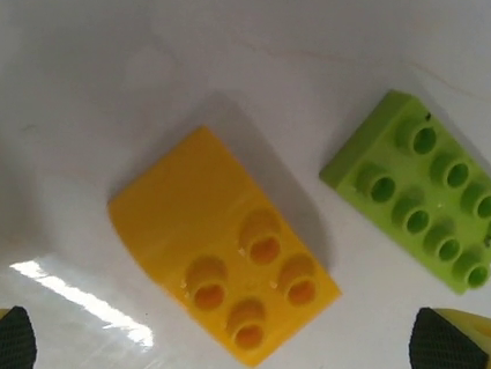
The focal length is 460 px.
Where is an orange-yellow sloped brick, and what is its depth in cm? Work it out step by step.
Pixel: (225, 249)
Edges: (169, 294), (274, 207)
Size in the image = √((274 − 169)² + (294 − 207)²) = 136 px
Actual size ≈ 3.2 cm
Distance from the camera = focal length × actual size / size in the image = 460 × 3.2 / 136 = 10.8 cm
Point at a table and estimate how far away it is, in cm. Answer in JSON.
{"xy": [69, 17], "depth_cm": 9.6}
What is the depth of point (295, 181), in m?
0.12
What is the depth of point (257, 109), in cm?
11.4
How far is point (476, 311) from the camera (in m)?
0.16
